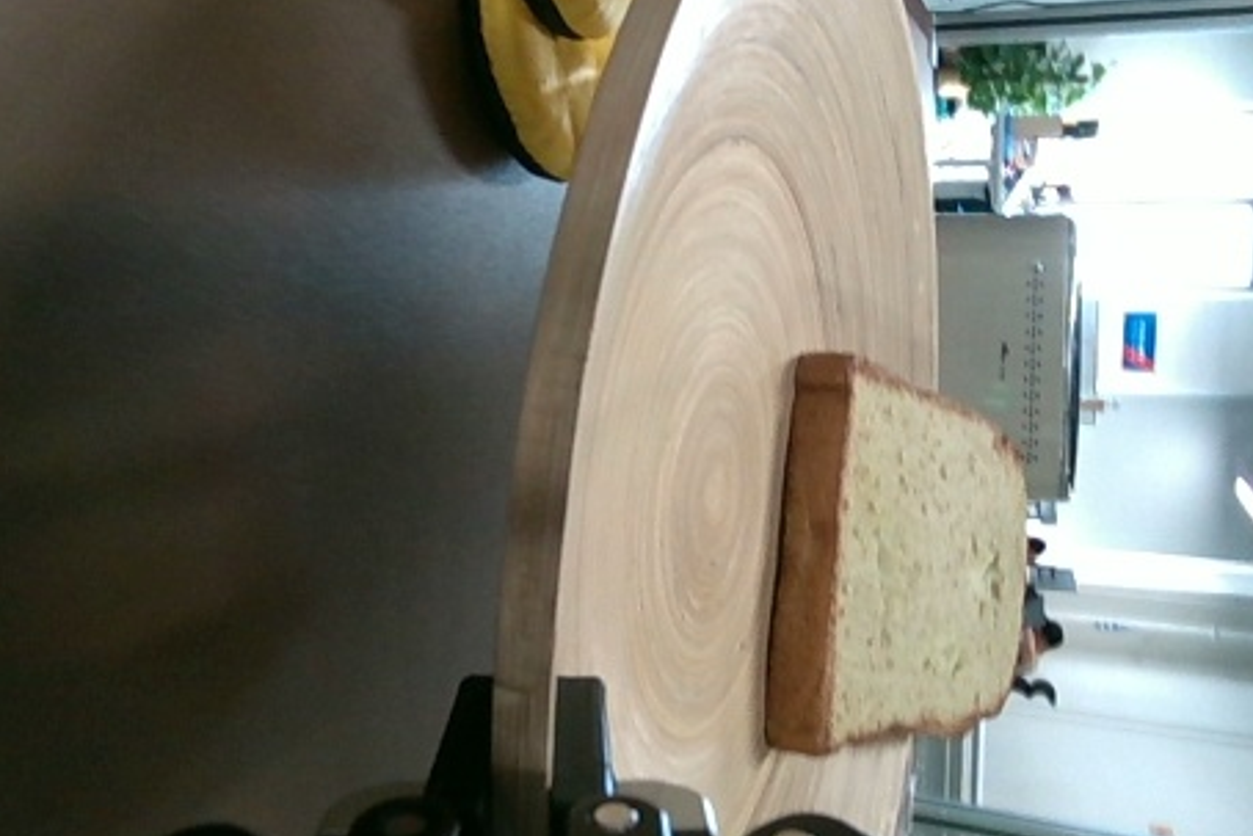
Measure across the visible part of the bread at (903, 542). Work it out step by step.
Physical size ≈ 10.1 cm
Edges: (886, 731), (917, 391)
Size in the image = √((917 - 886)² + (731 - 391)²) = 341 px
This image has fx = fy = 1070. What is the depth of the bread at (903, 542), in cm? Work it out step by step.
Depth = focal length · physical size / size in the image = 1070 · 10.1 / 341 = 31.7 cm
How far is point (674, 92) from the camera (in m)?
0.214
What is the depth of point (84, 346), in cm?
16.7
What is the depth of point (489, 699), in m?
0.154
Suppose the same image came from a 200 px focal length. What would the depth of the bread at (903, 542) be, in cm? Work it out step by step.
Depth = focal length · physical size / size in the image = 200 · 10.1 / 341 = 5.9 cm
